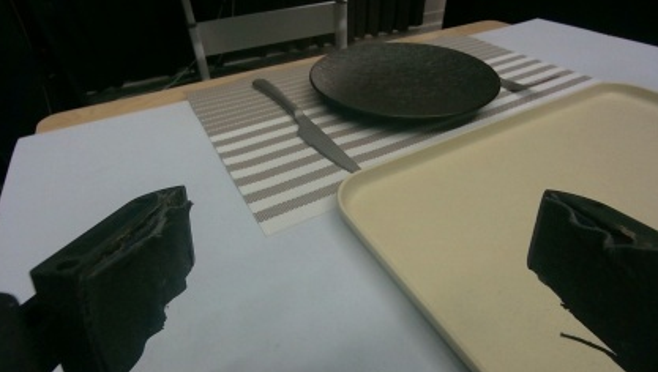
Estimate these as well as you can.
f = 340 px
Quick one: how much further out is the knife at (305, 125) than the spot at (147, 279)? 275 millimeters
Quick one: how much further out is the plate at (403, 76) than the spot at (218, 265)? 199 millimeters
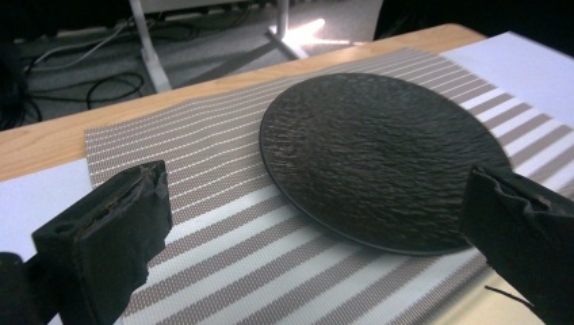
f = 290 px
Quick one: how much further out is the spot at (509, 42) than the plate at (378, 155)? 204 millimeters
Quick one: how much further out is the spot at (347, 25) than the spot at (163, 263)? 1815 millimeters
